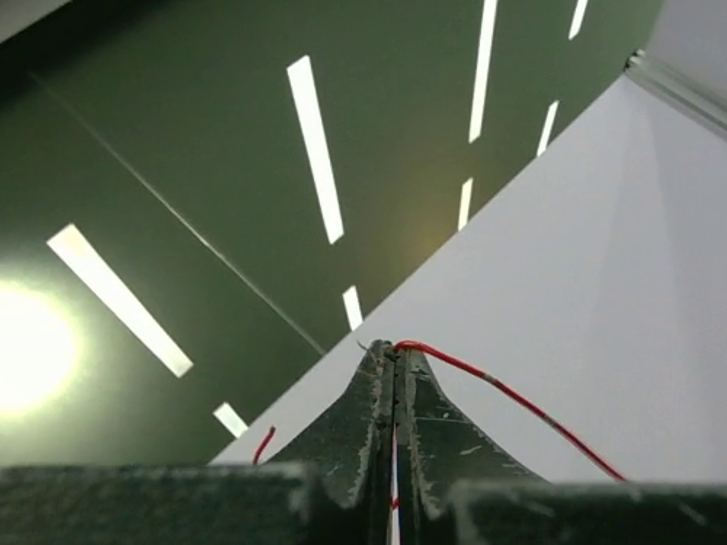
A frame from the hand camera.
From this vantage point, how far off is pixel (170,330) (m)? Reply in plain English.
Pixel (170,330) sits about 1.38 meters away.
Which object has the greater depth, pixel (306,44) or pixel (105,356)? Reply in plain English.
Pixel (306,44) is the farther one.
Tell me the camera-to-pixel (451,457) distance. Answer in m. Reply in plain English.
I'd say 0.08 meters.
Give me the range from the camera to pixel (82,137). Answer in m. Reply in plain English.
1.16 meters, roughly.
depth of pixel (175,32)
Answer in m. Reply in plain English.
Approximately 1.28 meters.
